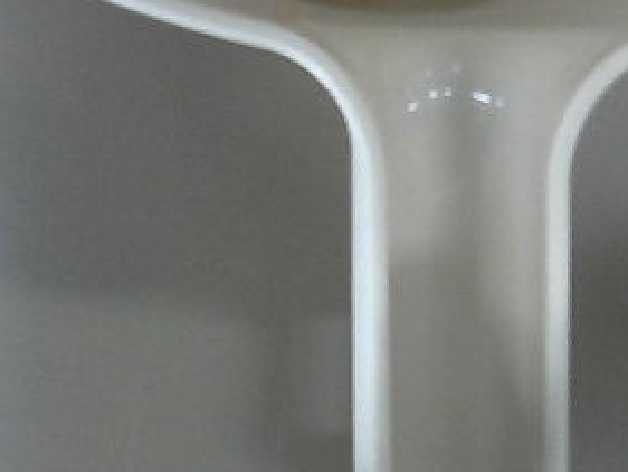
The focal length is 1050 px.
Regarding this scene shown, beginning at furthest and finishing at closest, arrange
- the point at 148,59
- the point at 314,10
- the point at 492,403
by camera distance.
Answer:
the point at 148,59
the point at 314,10
the point at 492,403

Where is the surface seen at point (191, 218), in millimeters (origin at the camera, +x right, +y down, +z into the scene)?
(-27, -4, 236)

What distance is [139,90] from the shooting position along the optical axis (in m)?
0.232

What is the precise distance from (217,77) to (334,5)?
0.187 ft

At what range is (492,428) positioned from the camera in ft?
0.487

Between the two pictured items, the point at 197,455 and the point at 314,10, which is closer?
the point at 314,10

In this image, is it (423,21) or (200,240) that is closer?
(423,21)

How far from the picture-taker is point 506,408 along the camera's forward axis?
0.148 meters

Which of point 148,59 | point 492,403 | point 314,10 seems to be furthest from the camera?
point 148,59

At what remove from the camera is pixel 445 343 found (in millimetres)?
150

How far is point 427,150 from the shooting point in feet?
0.499

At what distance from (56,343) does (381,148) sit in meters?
0.121

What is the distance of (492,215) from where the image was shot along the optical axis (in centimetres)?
15.0

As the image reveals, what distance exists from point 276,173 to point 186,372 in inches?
1.99

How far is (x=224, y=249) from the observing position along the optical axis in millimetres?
237

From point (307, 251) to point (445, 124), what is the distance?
0.089 m

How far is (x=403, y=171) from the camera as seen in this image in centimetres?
15.1

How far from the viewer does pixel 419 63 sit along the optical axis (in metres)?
0.153

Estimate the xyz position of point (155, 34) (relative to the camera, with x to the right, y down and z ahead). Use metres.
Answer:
(-0.034, -0.043, 0.230)

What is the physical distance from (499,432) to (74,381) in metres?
0.126

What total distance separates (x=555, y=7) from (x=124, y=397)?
133mm

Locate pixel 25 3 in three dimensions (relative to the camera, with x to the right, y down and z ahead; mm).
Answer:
(-61, -49, 230)
